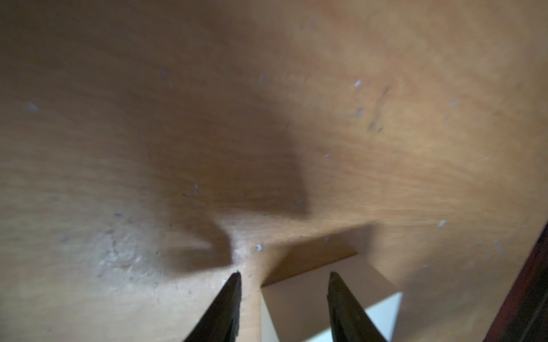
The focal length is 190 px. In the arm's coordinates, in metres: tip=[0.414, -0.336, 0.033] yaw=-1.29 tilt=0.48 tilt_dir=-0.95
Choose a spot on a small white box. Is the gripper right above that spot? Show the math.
Small white box: pixel (294, 299)
Going straight down, the gripper lands at: (264, 256)
Gap right in the picture ≈ 0.011 m
Gap up in the picture ≈ -0.020 m
Picture right, in the arm's axes = (cos(yaw), sin(yaw)) = (cos(-1.29), sin(-1.29)) = (0.277, -0.961)
Picture up, in the arm's axes = (-sin(yaw), cos(yaw)) = (0.961, 0.277)
Move = gap right · picture right + gap up · picture up = 0.011 · (0.277, -0.961) + (-0.020) · (0.961, 0.277) = (-0.016, -0.016) m
New position = tip + move = (0.414, -0.336) + (-0.016, -0.016) = (0.398, -0.352) m
Length of the move = √((-0.016)² + (-0.016)²) = 0.023 m
Lined up (within 0.02 m)? 0.023 ≥ 0.02, so no
